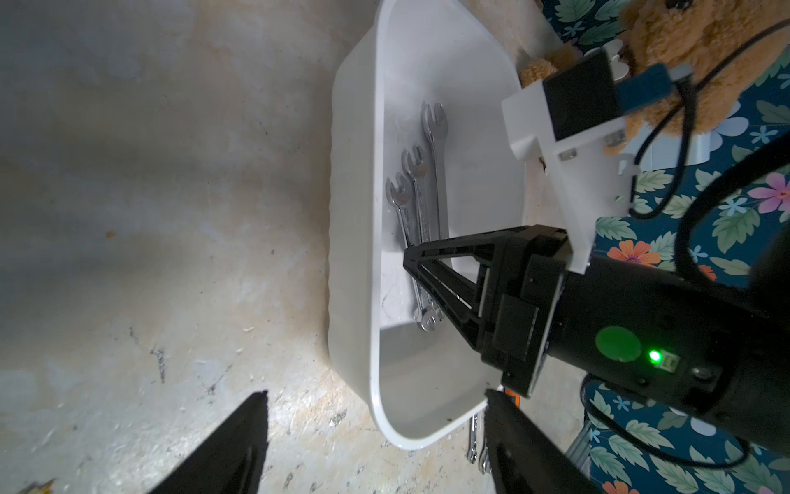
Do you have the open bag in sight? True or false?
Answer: false
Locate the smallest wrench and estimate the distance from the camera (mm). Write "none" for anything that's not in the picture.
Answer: (399, 205), 221 mm
